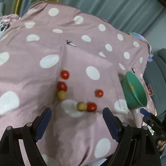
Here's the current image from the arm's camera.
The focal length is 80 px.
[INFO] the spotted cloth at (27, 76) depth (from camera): 18 cm
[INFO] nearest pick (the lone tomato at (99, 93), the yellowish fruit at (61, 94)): the yellowish fruit
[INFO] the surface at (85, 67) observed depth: 33 cm
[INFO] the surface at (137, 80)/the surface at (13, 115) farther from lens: the surface at (137, 80)
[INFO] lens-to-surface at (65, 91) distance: 21 cm
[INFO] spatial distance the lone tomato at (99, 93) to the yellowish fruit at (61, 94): 13 cm
